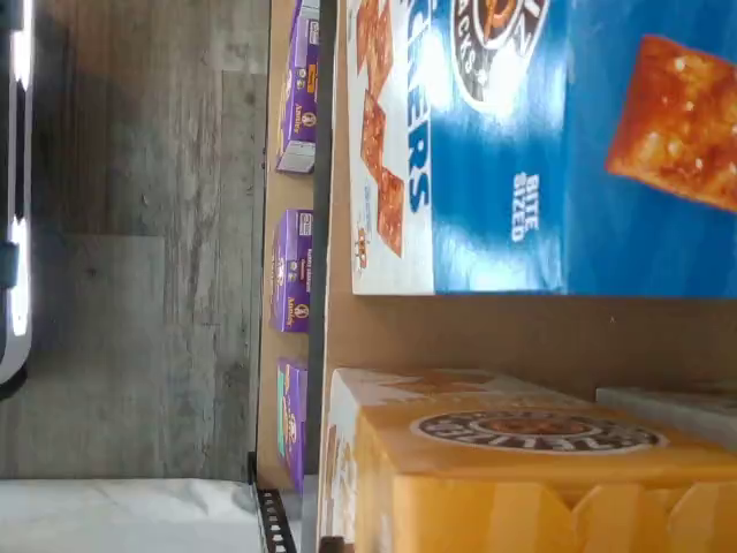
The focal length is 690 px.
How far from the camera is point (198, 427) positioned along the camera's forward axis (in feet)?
3.314

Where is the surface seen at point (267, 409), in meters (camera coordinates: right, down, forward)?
(-0.154, 0.168, 0.968)

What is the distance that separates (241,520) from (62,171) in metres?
0.541

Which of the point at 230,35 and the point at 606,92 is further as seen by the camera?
the point at 230,35

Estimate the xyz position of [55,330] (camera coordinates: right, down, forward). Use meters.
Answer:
(-0.448, 0.057, 0.972)

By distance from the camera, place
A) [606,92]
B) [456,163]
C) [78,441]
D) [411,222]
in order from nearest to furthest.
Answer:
1. [606,92]
2. [456,163]
3. [411,222]
4. [78,441]

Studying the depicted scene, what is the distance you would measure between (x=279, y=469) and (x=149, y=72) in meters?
0.596

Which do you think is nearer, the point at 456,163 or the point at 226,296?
the point at 456,163

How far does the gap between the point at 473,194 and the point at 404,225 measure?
62 millimetres

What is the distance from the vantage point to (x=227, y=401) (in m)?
1.020

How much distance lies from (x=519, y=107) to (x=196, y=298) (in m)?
0.922

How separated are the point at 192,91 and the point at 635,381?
0.846 meters

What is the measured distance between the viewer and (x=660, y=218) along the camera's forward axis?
0.119m

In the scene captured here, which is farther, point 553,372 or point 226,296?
point 226,296

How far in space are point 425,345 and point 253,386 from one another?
0.735 metres

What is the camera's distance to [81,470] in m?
0.974

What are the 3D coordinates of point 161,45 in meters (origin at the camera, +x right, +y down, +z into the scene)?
(-0.313, -0.352, 1.012)

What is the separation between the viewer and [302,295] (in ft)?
2.529

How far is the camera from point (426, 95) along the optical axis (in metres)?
0.201

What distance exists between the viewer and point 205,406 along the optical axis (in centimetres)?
101.3

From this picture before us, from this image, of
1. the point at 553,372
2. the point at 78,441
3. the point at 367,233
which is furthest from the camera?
the point at 78,441

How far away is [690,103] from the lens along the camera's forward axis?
4.68 inches

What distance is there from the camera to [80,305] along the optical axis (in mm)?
979
